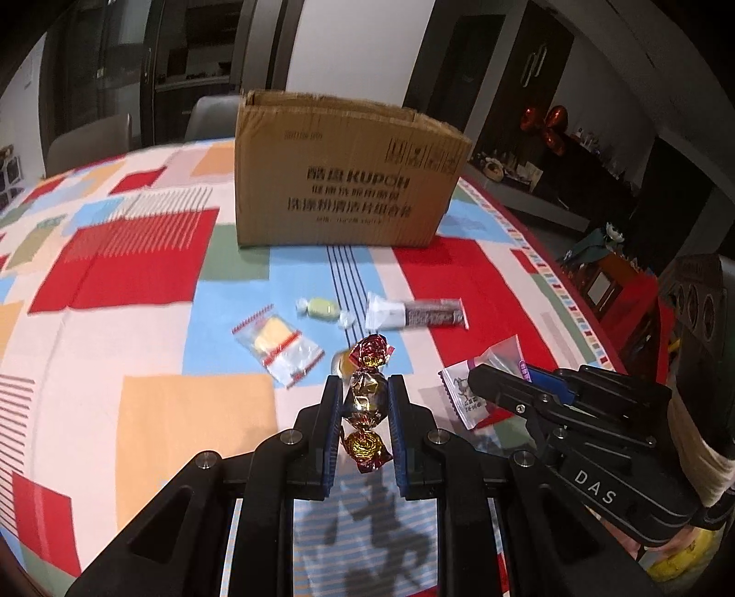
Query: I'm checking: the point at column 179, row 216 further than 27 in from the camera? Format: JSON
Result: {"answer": false}
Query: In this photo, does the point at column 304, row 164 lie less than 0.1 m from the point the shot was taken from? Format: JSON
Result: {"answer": false}
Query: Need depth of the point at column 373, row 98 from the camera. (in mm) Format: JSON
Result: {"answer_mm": 1112}
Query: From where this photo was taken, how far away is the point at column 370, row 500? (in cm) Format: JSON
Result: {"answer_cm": 15.3}
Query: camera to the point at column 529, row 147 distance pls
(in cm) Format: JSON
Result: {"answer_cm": 206.5}
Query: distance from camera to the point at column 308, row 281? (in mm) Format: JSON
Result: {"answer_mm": 270}
